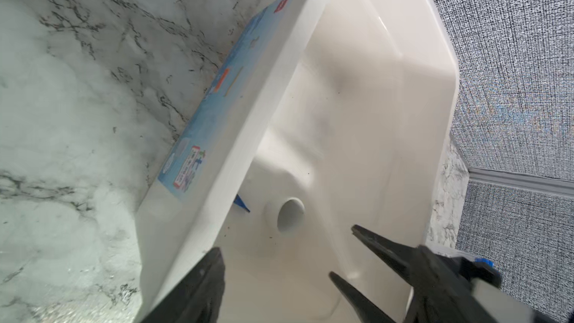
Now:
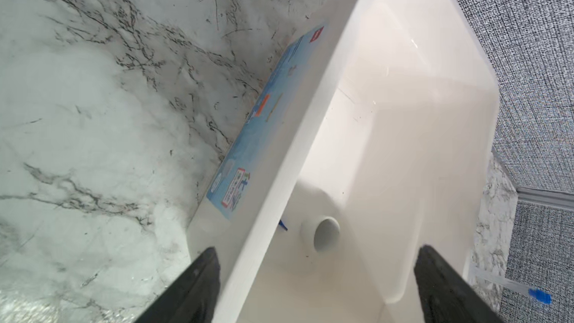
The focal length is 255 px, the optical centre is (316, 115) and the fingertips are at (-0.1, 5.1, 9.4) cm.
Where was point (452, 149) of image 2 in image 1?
[415, 129]
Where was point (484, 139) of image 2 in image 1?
[444, 121]
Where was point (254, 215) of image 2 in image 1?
[204, 194]
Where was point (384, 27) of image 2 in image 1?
[354, 5]
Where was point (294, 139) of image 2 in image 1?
[252, 110]
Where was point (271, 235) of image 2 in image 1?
[225, 215]
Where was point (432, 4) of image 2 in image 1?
out of view
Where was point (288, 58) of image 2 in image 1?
[250, 29]
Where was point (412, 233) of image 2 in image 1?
[375, 211]
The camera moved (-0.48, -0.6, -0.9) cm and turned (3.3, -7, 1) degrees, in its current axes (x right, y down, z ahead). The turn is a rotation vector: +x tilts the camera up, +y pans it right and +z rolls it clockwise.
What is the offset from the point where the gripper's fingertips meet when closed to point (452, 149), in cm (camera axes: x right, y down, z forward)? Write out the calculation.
Match in image 1: (415, 129)
Lens distortion: small
Without the rotation = (415, 129) rotated by (-3.3, 7, -1) degrees = (454, 143)
Shift in y = 143 - 149 = -6 px, too small to triangulate
Estimated depth ≈ 30.3 cm
Right of the camera ≈ 16.1 cm
Down from the camera ≈ 3.7 cm
Offset = (right, down, depth) - fingertips = (16.1, 3.7, 30.3) - (-0.1, 5.1, 9.4) = (16.2, -1.4, 20.9) cm
Between the fingers? no
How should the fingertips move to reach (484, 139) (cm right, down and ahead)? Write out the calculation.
Match in image 1: (444, 121)
Lens distortion: small
Without the rotation = (444, 121) rotated by (-3.3, 7, -1) degrees = (486, 134)
Shift in y = 134 - 139 = -5 px, too small to triangulate
Estimated depth ≈ 28.6 cm
Right of the camera ≈ 18.8 cm
Down from the camera ≈ 2.5 cm
Offset = (right, down, depth) - fingertips = (18.8, 2.5, 28.6) - (-0.1, 5.1, 9.4) = (18.9, -2.6, 19.2) cm
Between the fingers? no
